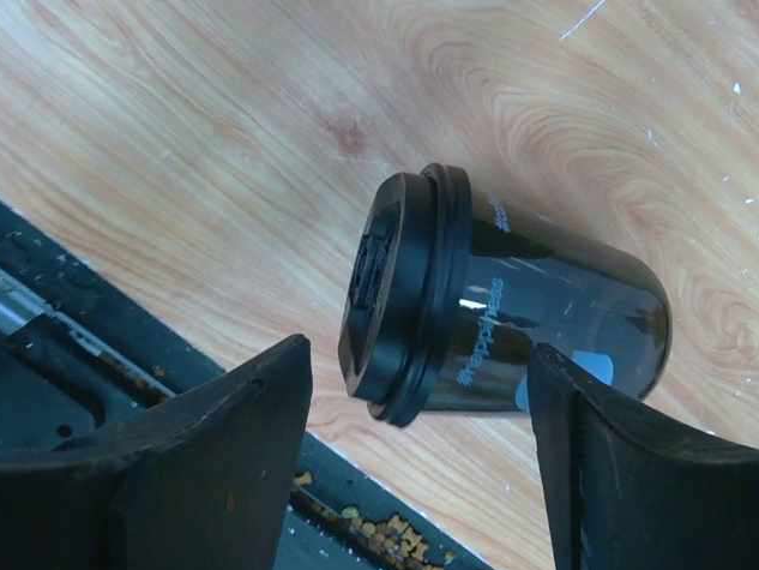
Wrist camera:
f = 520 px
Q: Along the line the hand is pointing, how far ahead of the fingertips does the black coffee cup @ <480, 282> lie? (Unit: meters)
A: 0.012
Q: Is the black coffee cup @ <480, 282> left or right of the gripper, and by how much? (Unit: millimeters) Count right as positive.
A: 18
